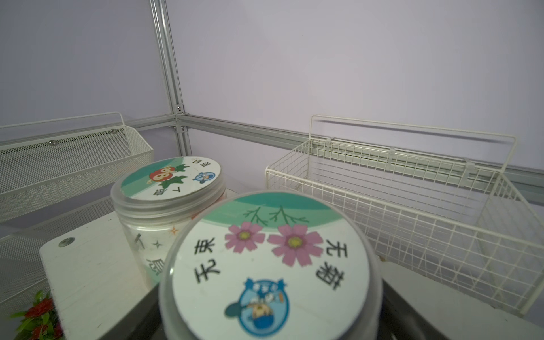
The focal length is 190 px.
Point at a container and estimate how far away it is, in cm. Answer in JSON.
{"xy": [271, 268], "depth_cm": 6.7}
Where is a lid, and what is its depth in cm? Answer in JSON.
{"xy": [176, 186], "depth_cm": 14.2}
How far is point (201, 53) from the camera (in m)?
0.51
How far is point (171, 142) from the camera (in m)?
0.67
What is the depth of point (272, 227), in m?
0.09
